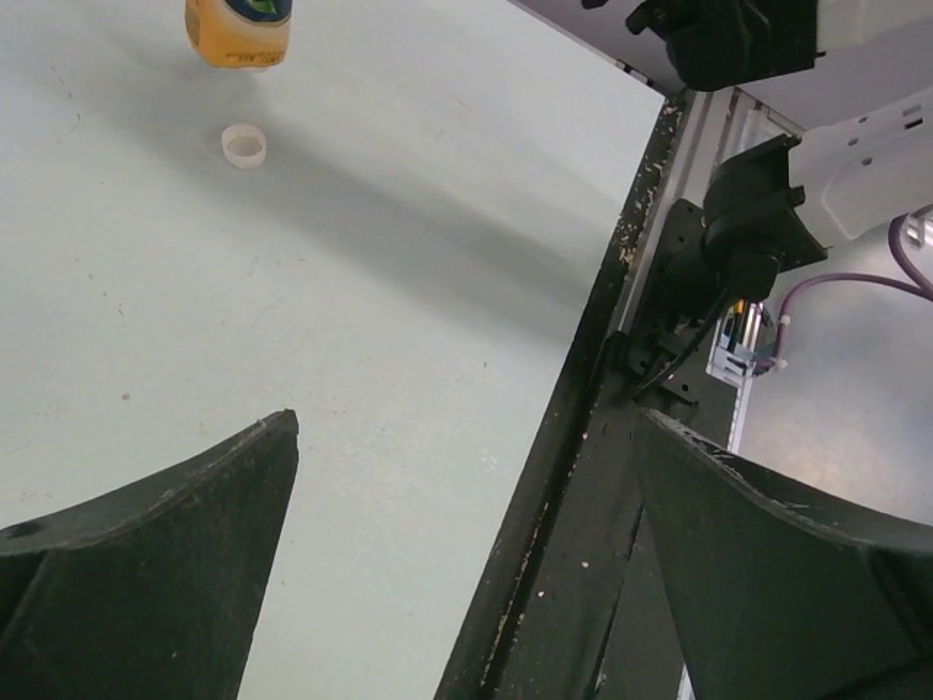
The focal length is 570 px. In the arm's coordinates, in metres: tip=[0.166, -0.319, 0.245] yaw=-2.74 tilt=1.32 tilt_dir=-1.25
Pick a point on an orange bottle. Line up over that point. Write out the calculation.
Orange bottle: at (238, 32)
Spot straight below the gripper: (362, 532)
Gap right in the picture ≈ -0.113 m
Gap up in the picture ≈ 0.300 m
Picture right, in the arm's axes = (cos(yaw), sin(yaw)) = (cos(-2.74), sin(-2.74)) = (-0.920, -0.391)
Picture up, in the arm's axes = (-sin(yaw), cos(yaw)) = (0.391, -0.920)
Move = gap right × picture right + gap up × picture up = -0.113 × (-0.920, -0.391) + 0.300 × (0.391, -0.920) = (0.221, -0.232) m
Goal = tip + move = (0.166, -0.319) + (0.221, -0.232) = (0.387, -0.551) m
Distance to move = √(0.221² + (-0.232)²) = 0.320 m
Already lined up (within 0.02 m)? 0.320 ≥ 0.02, so no
